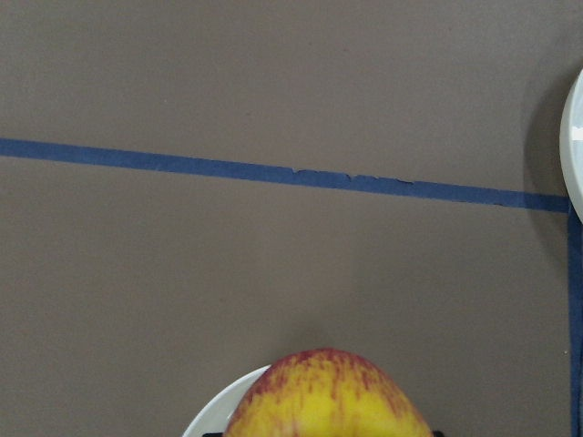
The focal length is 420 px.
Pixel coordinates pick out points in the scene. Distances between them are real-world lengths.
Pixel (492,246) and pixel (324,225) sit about 9.6 cm from each other.
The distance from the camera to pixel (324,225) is 23.4 cm.
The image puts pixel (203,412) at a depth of 17.5 cm.
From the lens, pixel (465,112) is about 25.0 cm away.
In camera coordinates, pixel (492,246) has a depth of 23.9 cm.
